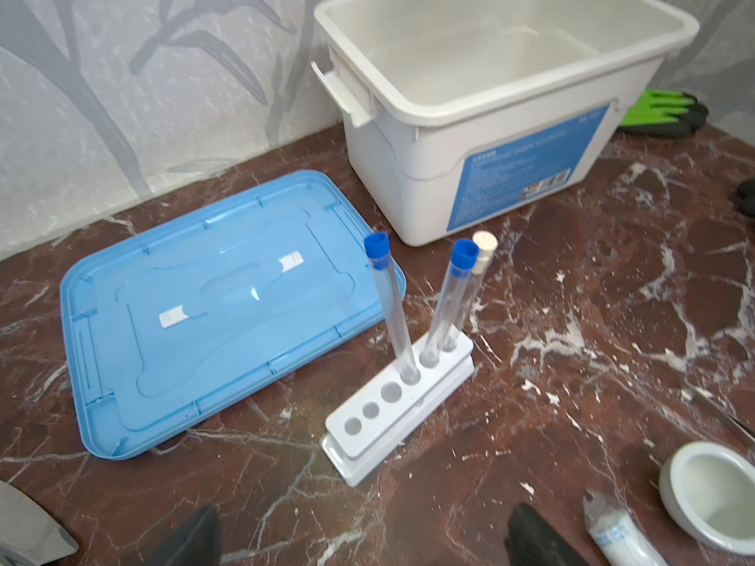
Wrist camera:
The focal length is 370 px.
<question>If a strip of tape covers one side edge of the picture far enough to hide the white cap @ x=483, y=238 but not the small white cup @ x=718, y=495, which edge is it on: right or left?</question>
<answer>Left</answer>
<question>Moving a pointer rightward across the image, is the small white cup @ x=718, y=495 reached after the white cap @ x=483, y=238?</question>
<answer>Yes</answer>
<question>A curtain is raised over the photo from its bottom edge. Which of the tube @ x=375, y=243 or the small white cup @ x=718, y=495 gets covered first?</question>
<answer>The small white cup</answer>
